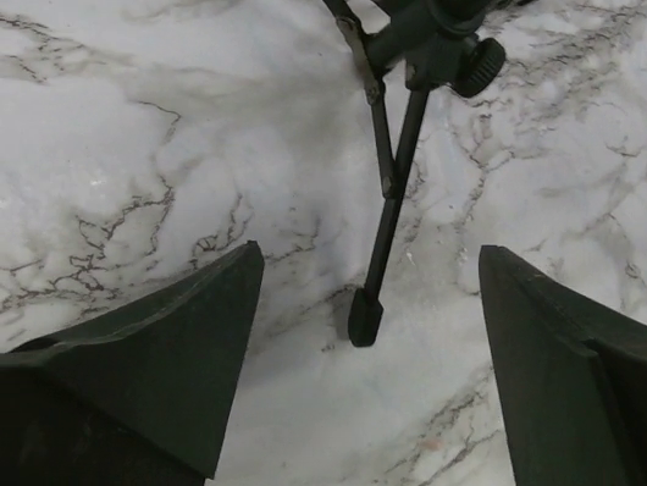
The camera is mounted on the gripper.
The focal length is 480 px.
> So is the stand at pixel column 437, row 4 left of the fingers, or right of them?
Right
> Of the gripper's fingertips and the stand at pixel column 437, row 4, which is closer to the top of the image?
The stand at pixel column 437, row 4
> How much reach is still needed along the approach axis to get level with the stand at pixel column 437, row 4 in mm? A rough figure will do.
51 mm
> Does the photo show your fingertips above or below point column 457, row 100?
Below
